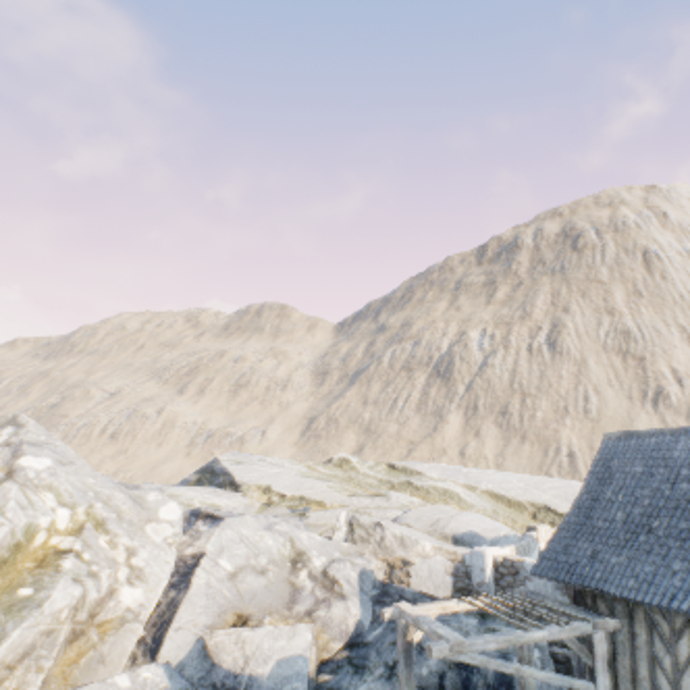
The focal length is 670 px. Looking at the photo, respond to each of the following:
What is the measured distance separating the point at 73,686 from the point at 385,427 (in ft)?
208

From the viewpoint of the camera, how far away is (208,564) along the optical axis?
672 inches

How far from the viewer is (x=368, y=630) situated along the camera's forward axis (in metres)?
16.8

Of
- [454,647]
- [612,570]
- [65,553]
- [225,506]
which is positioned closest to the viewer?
[454,647]

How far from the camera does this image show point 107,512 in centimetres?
1672

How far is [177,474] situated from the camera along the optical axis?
76.9 metres

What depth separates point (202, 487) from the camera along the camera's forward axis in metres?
29.5

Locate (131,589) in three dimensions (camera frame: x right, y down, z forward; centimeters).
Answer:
(-472, 562, 1547)

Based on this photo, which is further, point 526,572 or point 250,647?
point 526,572

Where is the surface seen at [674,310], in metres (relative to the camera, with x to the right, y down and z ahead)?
(39.44, -3.87, 75.23)

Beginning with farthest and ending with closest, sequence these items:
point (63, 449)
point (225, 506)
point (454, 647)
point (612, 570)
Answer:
1. point (225, 506)
2. point (63, 449)
3. point (612, 570)
4. point (454, 647)

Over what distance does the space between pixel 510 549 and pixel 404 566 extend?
3584 mm

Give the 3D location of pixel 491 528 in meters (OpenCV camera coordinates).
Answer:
(5.53, 6.94, 23.83)

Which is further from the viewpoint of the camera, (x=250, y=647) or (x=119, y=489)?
(x=119, y=489)

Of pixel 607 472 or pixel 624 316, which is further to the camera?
pixel 624 316

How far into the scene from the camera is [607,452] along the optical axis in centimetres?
1483

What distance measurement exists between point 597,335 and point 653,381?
35.8 ft

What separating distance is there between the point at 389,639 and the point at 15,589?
8317 mm

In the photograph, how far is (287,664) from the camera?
15.1 metres

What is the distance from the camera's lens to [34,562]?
15206 mm

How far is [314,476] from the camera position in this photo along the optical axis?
1197 inches

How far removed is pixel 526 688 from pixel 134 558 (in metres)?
9.42

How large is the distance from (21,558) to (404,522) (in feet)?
42.6
